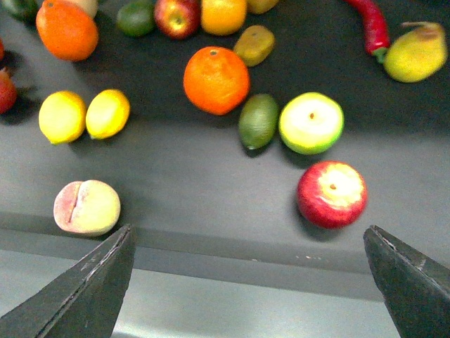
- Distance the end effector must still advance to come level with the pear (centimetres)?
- 35.6 centimeters
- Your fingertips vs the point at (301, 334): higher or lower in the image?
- higher
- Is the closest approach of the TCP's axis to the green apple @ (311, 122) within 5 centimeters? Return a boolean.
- false
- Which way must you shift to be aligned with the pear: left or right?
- right
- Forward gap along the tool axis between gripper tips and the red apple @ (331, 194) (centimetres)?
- 19.3 centimeters
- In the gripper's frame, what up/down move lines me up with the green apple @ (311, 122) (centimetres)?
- down: 5.8 centimeters
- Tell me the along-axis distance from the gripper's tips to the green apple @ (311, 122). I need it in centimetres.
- 27.6 centimeters
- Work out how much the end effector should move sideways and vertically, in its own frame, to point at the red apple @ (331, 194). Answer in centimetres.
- right: 11.5 centimeters / down: 11.6 centimeters
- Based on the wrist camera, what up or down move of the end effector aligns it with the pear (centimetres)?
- up: 1.9 centimeters
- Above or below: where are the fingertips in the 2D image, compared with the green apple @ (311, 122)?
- below
